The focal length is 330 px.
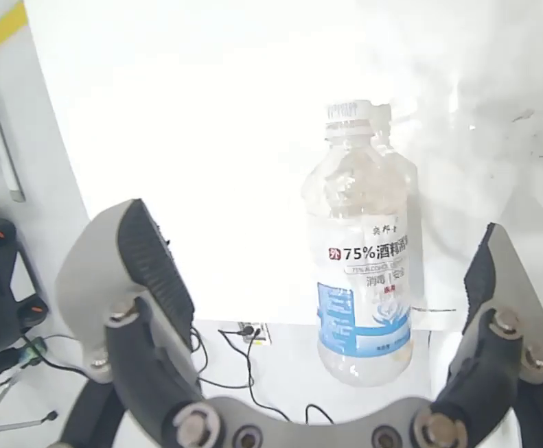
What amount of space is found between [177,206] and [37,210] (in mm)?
1645

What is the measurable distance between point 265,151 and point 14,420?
11.092 ft

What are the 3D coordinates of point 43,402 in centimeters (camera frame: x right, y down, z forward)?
(-143.7, 112.5, 223.3)

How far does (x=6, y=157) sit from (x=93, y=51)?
1.684 meters

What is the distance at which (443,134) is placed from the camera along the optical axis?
18.6 cm

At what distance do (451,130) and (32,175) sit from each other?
1793mm

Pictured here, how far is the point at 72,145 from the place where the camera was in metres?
0.341

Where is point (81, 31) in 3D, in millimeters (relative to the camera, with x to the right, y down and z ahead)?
(-162, -163, 286)

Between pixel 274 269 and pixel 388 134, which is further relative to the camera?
pixel 274 269

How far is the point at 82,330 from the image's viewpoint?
0.302 ft

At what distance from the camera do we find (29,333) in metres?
2.008

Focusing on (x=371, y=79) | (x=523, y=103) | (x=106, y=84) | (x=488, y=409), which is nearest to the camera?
(x=488, y=409)

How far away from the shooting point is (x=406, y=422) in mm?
60

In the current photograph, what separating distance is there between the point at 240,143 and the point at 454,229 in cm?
16.2

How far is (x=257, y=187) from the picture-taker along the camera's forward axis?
25.2cm

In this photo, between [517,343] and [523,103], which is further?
[523,103]

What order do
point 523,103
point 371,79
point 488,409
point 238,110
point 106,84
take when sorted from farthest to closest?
point 106,84
point 238,110
point 371,79
point 523,103
point 488,409

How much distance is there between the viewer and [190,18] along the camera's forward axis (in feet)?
0.760

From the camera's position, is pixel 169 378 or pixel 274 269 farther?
pixel 274 269

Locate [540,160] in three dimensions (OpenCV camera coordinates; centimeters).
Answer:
(15.3, -3.6, 16.3)

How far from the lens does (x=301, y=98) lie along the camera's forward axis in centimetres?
21.7

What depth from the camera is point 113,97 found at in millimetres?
292

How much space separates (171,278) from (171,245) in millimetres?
217
